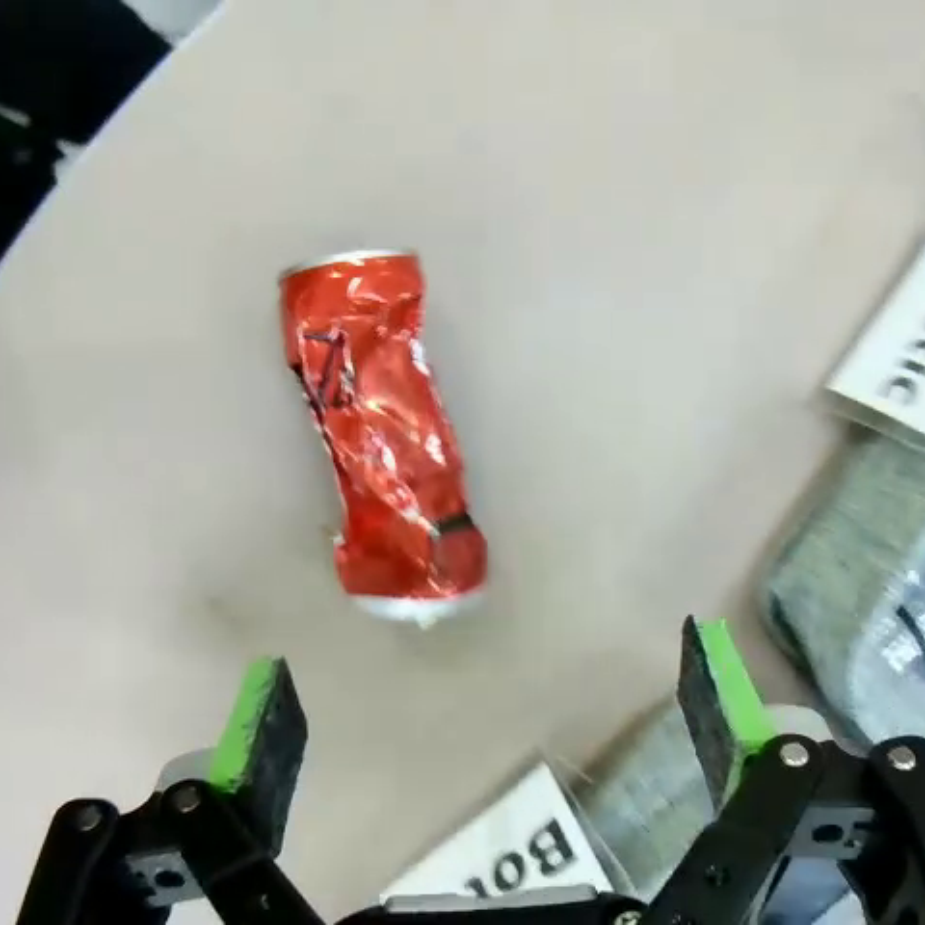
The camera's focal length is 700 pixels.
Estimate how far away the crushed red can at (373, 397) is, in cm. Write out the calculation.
True size ≈ 12.6 cm
Endpoints: (339, 254), (427, 624)
Apparent size = √((427 - 339)² + (624 - 254)²) = 380 px
Depth = focal length × true size / apparent size = 700 × 12.6 / 380 = 23.2 cm
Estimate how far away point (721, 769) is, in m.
0.112
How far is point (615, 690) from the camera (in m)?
0.290
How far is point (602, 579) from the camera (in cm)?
28.3
